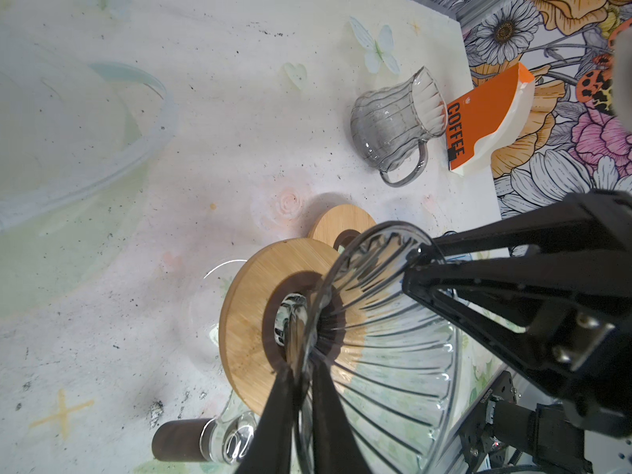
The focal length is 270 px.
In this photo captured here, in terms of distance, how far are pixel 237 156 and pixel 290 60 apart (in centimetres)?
14.7

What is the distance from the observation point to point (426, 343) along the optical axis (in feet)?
0.510

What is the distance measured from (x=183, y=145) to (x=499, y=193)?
2.481 feet

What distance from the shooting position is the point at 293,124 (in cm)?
32.0

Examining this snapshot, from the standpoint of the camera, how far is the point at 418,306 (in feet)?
0.517

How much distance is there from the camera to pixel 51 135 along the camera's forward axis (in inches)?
7.45

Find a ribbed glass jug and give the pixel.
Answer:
(397, 119)

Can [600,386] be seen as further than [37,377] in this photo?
No

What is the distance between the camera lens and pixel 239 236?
26.8 cm

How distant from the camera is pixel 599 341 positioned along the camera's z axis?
108 mm

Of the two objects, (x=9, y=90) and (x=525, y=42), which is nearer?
(x=9, y=90)

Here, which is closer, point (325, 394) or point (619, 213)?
point (325, 394)

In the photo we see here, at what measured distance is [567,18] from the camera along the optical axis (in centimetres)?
54.7

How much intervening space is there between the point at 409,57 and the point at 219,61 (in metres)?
0.371

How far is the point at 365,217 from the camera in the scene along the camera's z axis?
341 millimetres

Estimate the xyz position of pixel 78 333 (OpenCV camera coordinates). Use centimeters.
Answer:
(-17.5, 6.7, 19.0)

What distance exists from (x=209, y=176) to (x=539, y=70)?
2.437ft

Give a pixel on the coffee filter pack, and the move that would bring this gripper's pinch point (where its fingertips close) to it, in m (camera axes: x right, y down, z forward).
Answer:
[479,123], offset (0.292, -0.236, 0.380)

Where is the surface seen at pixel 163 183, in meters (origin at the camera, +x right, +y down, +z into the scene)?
(-0.137, -0.045, 0.231)
